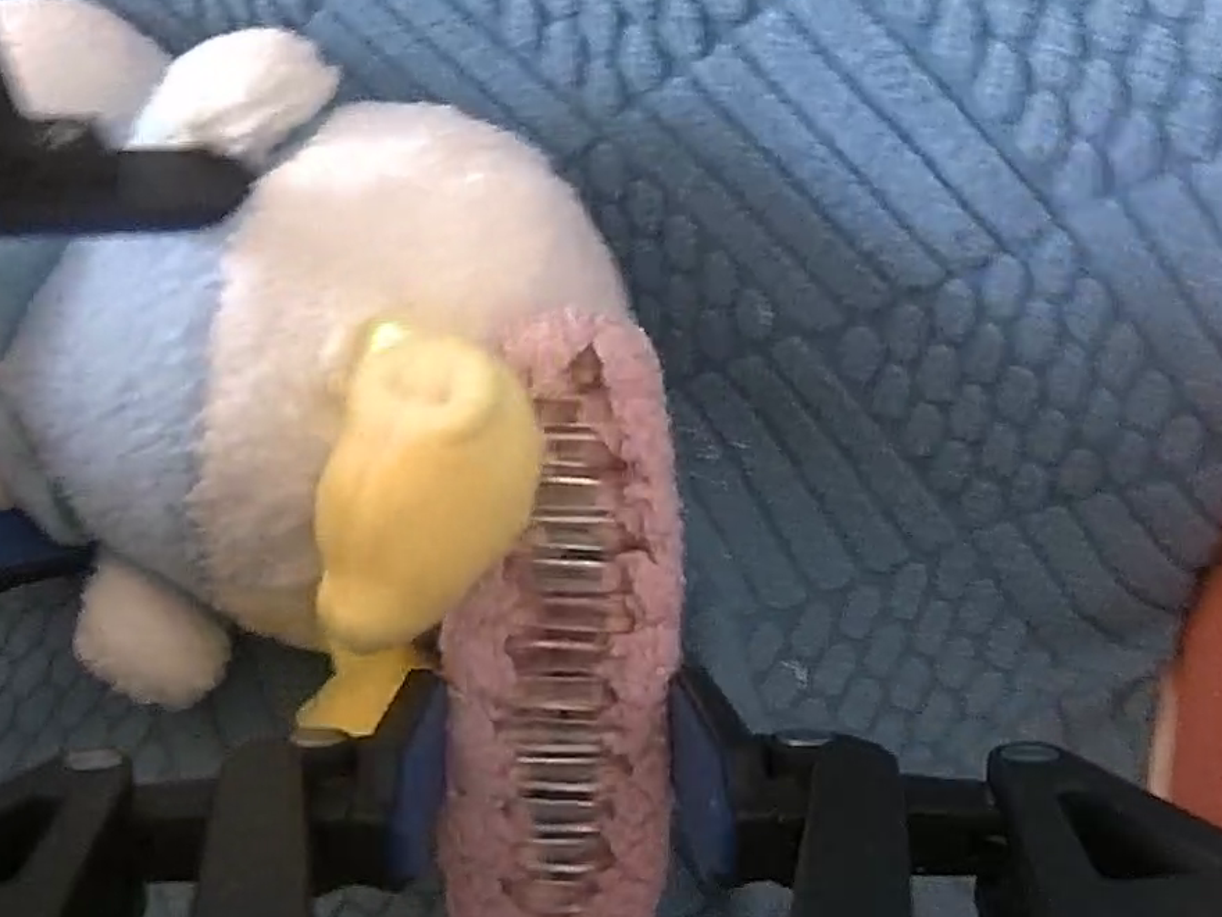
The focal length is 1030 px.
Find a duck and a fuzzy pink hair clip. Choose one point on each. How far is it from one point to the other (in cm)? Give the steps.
Duck: pixel (285, 364), depth ≈ 14.0 cm
Fuzzy pink hair clip: pixel (574, 642), depth ≈ 12.5 cm
Gap in the image plane ≈ 5.4 cm
Depth gap = 14.0 − 12.5 = 1.5 cm
Total distance = √(gap in the image plane² + depth gap²) = √(5.4² + 1.5²) = 5.6 cm
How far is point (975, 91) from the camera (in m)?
0.149
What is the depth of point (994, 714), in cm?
21.8
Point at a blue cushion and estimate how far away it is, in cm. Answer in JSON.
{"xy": [811, 3], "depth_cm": 15.1}
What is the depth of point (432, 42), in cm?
18.2
